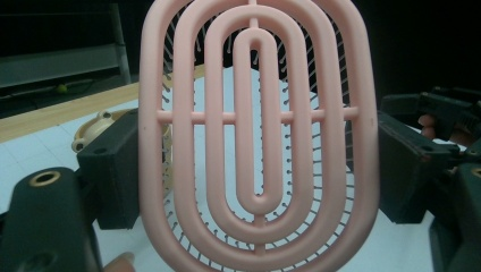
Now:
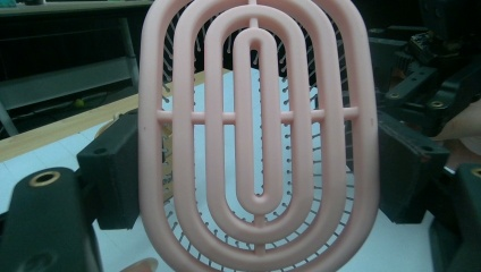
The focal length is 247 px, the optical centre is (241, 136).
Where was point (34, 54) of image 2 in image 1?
[14, 34]
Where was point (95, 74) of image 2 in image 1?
[81, 59]
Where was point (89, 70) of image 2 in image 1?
[74, 55]
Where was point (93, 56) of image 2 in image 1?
[80, 40]
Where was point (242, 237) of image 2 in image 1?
moved
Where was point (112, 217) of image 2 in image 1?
on the gripper
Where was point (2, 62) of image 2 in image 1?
out of view
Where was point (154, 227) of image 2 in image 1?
moved
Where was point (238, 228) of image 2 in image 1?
moved
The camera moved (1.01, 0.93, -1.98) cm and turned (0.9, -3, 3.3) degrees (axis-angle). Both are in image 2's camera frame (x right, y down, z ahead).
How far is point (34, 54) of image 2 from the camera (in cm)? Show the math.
Same point in image 1: (14, 34)
Lens distortion: small
With the camera's turn undone = (14, 34) rotated by (-0.9, 3, -3.3) degrees = (33, 55)
Parallax in x = 33 - 34 = -1 px, too small to triangulate
Depth ≈ 134.7 cm
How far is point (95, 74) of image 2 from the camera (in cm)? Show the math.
Same point in image 1: (81, 59)
Lens distortion: small
With the camera's turn undone = (81, 59) rotated by (-0.9, 3, -3.3) degrees = (96, 74)
Parallax in x = 96 - 95 = 1 px, too small to triangulate
Depth ≈ 161.1 cm
